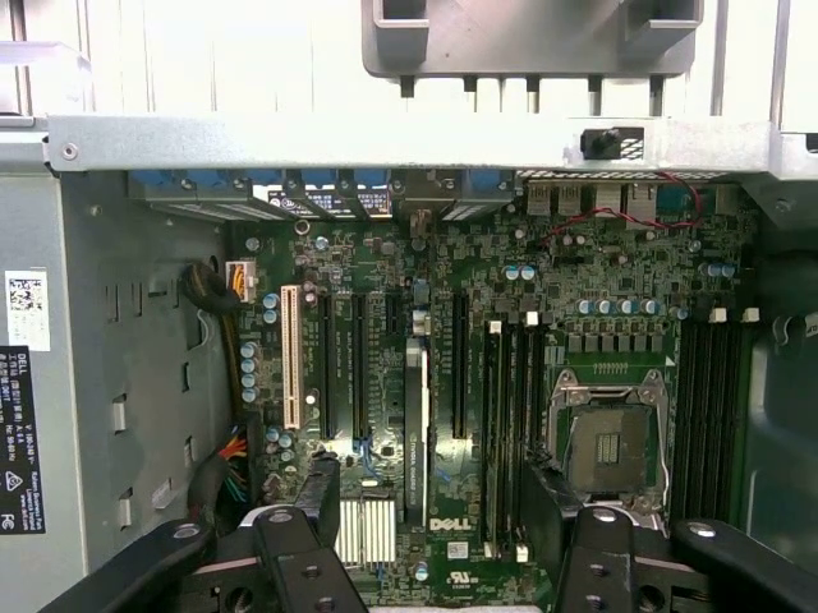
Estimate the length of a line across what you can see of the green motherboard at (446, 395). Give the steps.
Actual size ≈ 26.9 cm
Edge pixels: (245, 393), (675, 399)
Apparent size = √((675 − 245)² + (399 − 393)²) = 430 px
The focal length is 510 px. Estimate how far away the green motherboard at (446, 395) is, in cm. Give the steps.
Depth = focal length × actual size ÷ apparent size = 510 × 26.9 ÷ 430 = 31.9 cm
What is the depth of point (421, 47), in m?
0.293
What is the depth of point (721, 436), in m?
0.319
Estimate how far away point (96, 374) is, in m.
0.176
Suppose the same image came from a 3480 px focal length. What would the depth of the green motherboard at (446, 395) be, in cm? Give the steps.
Depth = focal length × actual size ÷ apparent size = 3480 × 26.9 ÷ 430 = 217.7 cm
